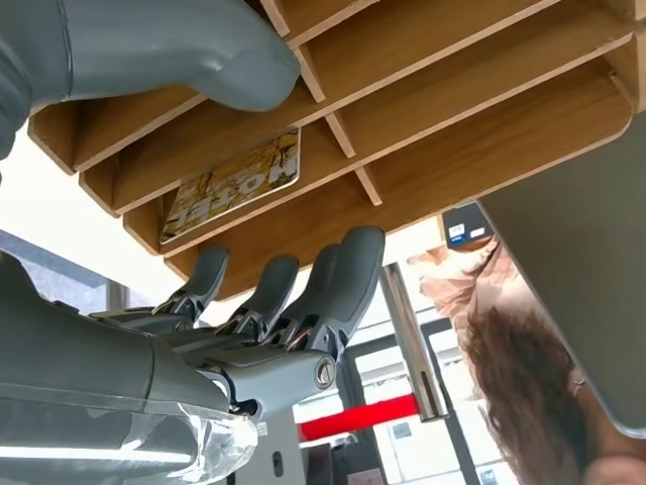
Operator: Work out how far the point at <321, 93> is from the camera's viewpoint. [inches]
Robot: 5.9
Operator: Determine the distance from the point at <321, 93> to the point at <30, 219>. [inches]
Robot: 11.3
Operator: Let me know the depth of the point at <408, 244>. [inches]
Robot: 20.5
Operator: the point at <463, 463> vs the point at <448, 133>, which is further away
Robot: point at <463, 463>
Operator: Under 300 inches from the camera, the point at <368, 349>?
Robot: yes
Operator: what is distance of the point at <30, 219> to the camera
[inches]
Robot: 12.6
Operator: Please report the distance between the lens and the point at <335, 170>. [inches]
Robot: 6.7
